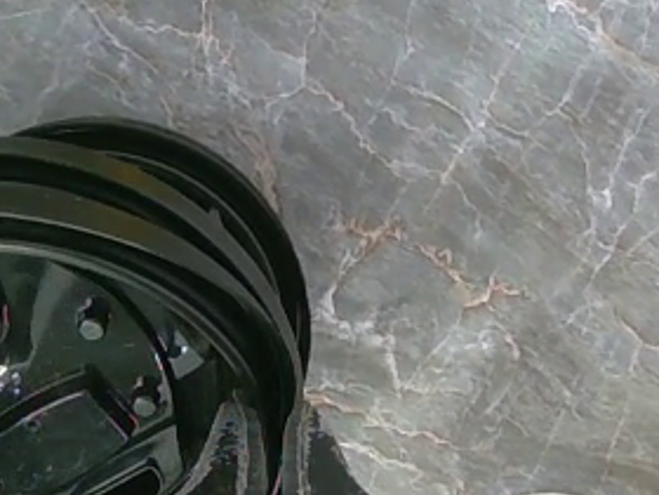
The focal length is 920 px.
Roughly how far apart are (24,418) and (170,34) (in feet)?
0.315

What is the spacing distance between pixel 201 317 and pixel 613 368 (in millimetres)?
145

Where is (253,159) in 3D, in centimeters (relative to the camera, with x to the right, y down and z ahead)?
(-1.8, -2.1, 21.8)

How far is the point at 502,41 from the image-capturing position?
213mm

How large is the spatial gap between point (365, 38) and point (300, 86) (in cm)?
1.8

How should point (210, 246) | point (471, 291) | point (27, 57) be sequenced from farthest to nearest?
point (471, 291) → point (27, 57) → point (210, 246)

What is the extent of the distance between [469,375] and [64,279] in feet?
0.408

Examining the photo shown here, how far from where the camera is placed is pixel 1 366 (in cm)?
15.1

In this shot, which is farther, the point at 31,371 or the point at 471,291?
the point at 471,291

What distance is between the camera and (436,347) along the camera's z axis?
235 millimetres

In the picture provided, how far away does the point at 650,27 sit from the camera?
21.4 cm

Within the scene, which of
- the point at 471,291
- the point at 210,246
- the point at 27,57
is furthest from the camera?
the point at 471,291

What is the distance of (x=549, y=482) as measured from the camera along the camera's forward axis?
248mm

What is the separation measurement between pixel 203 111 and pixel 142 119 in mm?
14

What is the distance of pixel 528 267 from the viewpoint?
230mm

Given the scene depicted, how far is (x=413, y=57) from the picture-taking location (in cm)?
21.3

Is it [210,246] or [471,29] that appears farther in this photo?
[471,29]

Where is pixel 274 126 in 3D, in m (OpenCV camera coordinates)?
(-0.013, -0.028, 0.216)

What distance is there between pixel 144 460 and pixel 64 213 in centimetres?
5.4

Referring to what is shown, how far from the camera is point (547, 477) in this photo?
248 mm

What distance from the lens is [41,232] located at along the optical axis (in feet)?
0.412

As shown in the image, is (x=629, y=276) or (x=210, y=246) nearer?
(x=210, y=246)

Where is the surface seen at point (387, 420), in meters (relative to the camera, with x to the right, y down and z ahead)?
(0.015, 0.045, 0.240)
